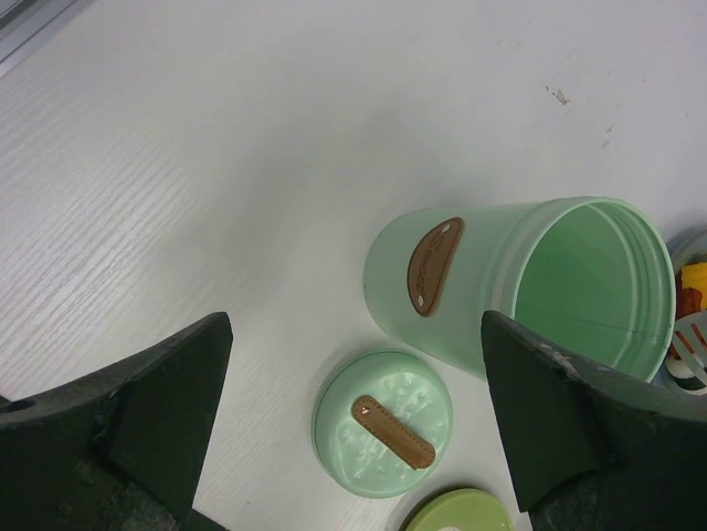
The spot at pixel (592,506) is less than 11 cm from camera, true? Write 1 for yes and 0 for no. Answer: 1
From the camera, how far is the spot at pixel (250,339) in centimetres? Round it. Answer: It's roughly 29 cm from the lens.
I want to know how far the spot at pixel (399,482) is from the camera. [centimetres] Round it. Answer: I'd say 31 cm.
How far would I have to move to get from the spot at pixel (399,482) to the spot at pixel (343,44) in a straight line in centimetres? Round it. Answer: About 31 cm apart.
Estimate how far from the lens the spot at pixel (285,122) is. [centimetres] Round it. Answer: Somewhere near 29 cm.
